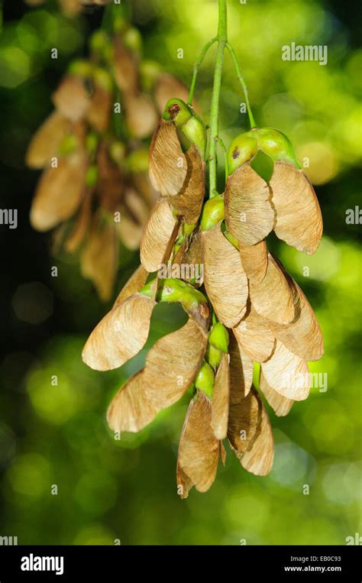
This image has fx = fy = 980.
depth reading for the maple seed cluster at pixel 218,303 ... 10.6 in.
